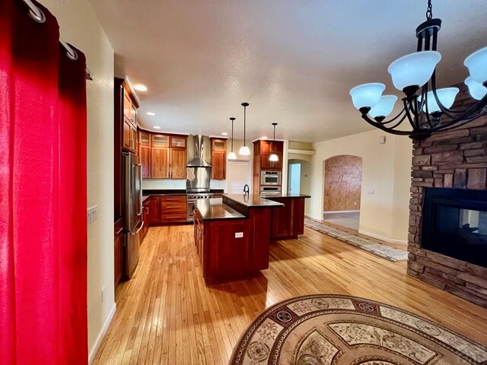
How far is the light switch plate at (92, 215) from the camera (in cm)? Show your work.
Edges: (92, 206), (92, 223)
Physical size ≈ 13.1 cm
Size in pixels = 223 - 206 = 17 px
Focal length ≈ 200 px
Distance from the camera = focal length * physical size / size in pixels = 200 * 13.1 / 17 = 154.1 cm
